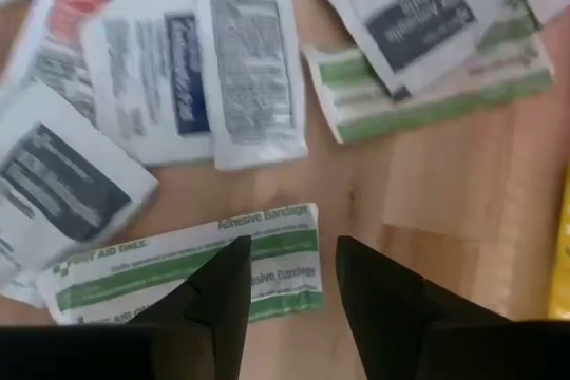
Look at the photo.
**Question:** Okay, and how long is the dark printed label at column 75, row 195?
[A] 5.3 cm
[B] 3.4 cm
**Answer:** [B] 3.4 cm

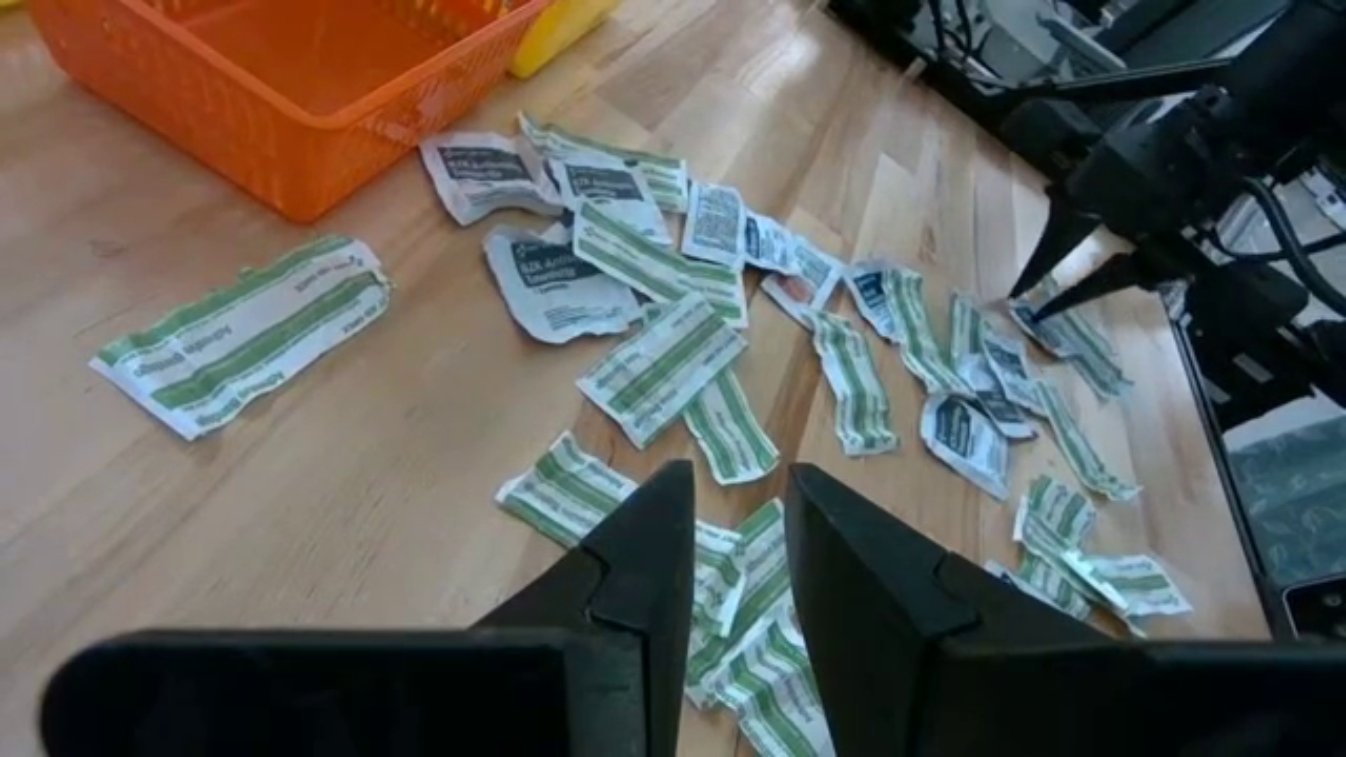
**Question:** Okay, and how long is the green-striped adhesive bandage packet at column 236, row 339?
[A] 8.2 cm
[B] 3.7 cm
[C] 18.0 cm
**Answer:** [A] 8.2 cm

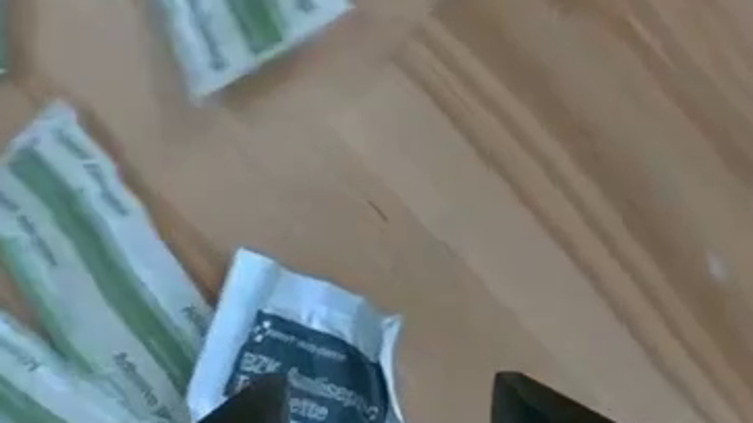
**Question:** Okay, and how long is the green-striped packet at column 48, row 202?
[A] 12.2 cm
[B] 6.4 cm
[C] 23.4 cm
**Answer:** [B] 6.4 cm

